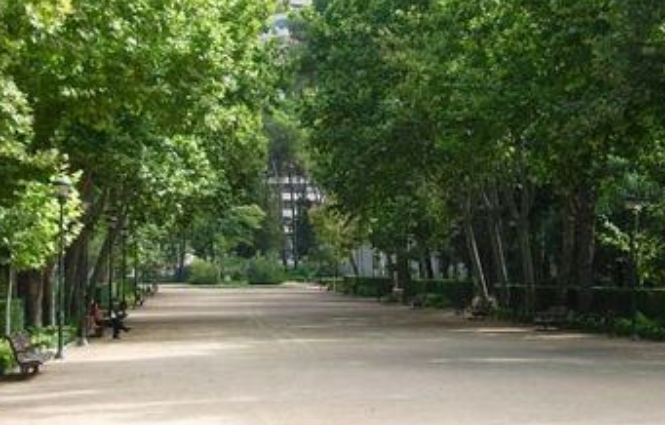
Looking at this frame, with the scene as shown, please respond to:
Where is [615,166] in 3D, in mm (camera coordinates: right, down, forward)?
(7301, -1178, 35663)

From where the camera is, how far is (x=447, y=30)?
113 ft

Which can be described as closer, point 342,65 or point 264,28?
point 264,28

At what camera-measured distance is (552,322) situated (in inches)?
1545

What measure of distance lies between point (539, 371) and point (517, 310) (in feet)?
75.1

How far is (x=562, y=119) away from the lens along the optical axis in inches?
1072

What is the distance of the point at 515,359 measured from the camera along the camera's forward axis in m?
26.1

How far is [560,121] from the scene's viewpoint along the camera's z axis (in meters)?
27.3

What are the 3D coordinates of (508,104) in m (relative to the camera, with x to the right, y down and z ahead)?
(4.03, -2.48, 31.75)

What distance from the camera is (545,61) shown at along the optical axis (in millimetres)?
29002

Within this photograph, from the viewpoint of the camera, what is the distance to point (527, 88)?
1220 inches

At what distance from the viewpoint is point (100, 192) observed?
42.2m

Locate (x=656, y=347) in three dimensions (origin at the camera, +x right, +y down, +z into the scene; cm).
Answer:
(698, 293, 2993)

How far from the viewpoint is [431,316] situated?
52.4 metres

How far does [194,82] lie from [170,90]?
895 millimetres

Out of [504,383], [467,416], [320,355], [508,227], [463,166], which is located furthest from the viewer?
[508,227]

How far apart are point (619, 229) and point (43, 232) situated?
79.5 feet

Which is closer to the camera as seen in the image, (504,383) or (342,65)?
(504,383)

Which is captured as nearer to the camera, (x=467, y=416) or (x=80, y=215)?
(x=467, y=416)

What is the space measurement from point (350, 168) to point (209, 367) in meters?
18.8

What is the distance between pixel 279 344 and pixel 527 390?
48.3 ft

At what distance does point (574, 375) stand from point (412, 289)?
47.9 meters

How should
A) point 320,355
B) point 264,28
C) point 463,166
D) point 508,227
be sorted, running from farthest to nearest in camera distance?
point 508,227
point 463,166
point 264,28
point 320,355
